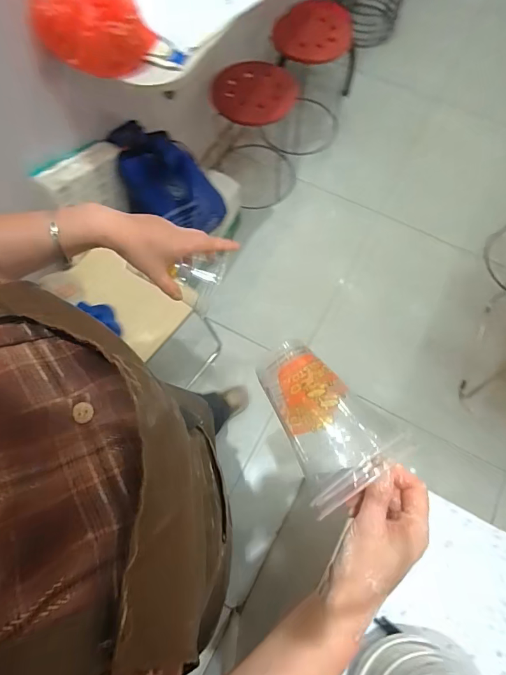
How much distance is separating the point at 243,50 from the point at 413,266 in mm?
1157

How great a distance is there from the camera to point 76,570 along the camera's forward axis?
6.70 inches

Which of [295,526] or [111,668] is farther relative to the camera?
[295,526]

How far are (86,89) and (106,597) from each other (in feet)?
3.90

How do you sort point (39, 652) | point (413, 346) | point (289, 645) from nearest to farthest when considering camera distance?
1. point (39, 652)
2. point (289, 645)
3. point (413, 346)

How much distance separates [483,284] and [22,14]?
1.68 meters

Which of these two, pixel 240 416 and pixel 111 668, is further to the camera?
pixel 240 416

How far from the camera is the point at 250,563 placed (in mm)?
1245

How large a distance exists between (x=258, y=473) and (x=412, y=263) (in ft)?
3.54

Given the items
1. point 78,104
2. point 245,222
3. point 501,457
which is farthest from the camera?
point 245,222

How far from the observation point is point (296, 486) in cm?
132.7

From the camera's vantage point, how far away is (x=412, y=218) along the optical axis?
1882 millimetres

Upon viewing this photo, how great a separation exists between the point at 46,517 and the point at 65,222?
30.8 cm

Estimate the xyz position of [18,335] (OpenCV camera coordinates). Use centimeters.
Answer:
(-13.7, -0.1, 22.5)

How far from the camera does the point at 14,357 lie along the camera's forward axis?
0.713 feet

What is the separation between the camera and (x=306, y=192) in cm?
178.6

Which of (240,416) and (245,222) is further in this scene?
(245,222)

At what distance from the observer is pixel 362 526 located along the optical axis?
295 mm

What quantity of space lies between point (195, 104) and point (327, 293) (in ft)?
3.10

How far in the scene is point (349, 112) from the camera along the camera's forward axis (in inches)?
80.14

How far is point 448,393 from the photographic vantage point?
4.647ft

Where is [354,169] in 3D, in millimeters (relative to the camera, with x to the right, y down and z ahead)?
(508, -844, 1936)

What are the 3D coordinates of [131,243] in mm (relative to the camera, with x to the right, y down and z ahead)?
(-134, -104, 425)
